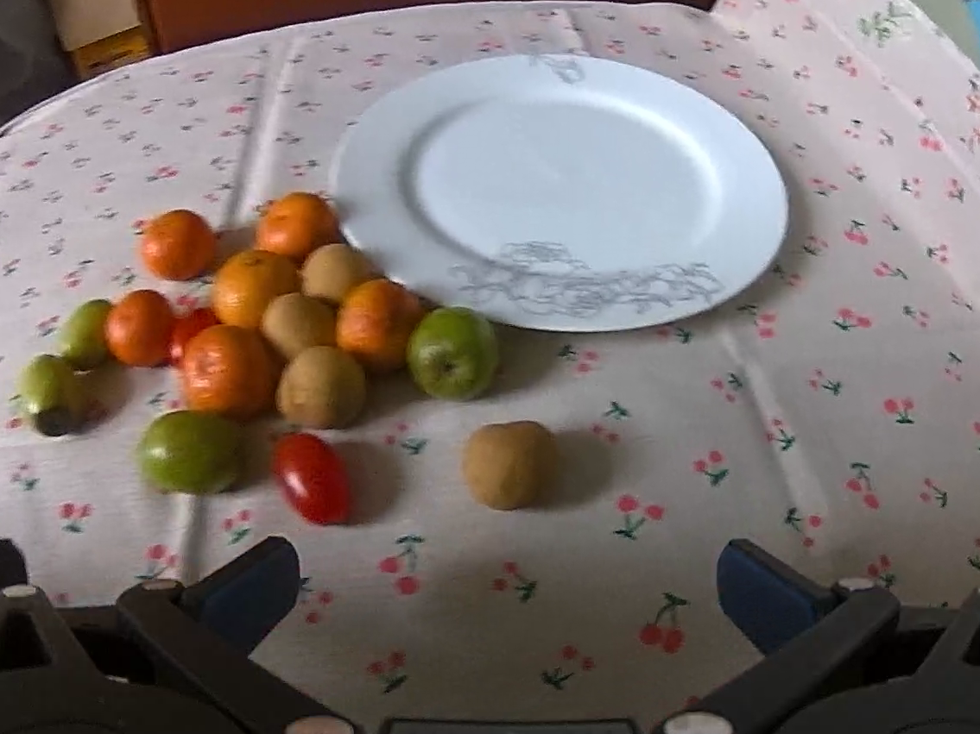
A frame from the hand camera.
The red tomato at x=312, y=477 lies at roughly 18.2 centimetres from the camera.
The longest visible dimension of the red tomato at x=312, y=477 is 3.1 centimetres.
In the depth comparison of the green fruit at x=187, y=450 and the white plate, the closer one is the green fruit.
